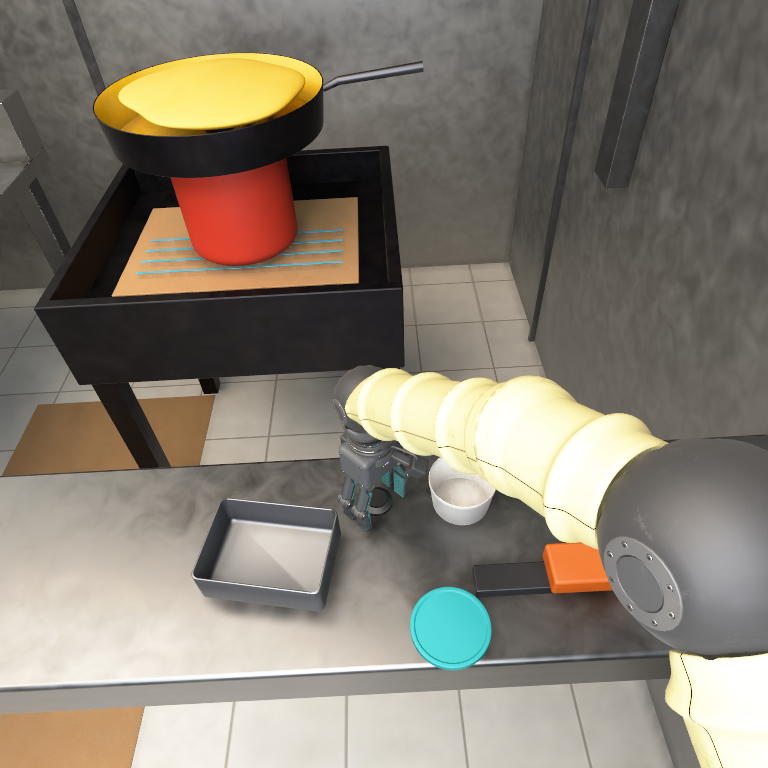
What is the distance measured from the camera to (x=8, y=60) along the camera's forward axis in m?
2.20

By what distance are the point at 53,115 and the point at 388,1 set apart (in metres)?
1.40

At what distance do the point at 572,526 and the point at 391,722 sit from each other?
1.40 m

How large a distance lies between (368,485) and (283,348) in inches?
24.93

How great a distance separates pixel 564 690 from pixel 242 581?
111.7cm

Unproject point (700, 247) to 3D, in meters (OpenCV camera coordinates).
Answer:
(0.638, -0.275, 1.175)

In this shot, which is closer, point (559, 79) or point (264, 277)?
point (264, 277)

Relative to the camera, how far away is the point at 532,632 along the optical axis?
2.542ft

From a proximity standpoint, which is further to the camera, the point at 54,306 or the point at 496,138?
the point at 496,138

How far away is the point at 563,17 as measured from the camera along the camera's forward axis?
191.3cm

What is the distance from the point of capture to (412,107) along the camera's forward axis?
2.37 m

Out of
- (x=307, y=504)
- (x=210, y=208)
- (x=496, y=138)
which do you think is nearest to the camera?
(x=307, y=504)

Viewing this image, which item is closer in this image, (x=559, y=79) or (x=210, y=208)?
(x=210, y=208)

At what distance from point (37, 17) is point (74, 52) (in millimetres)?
145

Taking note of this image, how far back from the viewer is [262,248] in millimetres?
1439

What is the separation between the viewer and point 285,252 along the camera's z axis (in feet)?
4.95

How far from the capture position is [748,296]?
3.378 ft

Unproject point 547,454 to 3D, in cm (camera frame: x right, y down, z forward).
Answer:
(10.5, 4.5, 37.4)

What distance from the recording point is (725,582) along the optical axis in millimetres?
263

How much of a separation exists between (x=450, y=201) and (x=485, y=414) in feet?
7.96

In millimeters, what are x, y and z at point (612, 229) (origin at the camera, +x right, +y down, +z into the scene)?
(631, -427, 1609)

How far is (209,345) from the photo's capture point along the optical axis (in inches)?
53.02

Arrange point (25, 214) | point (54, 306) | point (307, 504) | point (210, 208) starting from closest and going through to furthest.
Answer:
point (307, 504) → point (54, 306) → point (210, 208) → point (25, 214)
